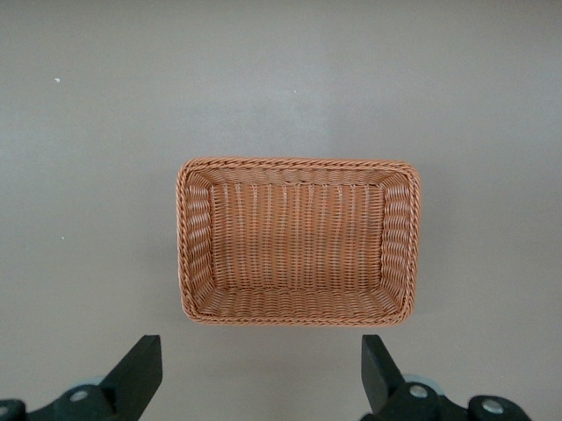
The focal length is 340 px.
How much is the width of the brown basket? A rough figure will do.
238 mm
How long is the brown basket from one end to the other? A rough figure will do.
343 mm
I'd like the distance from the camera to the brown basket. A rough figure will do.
544 mm
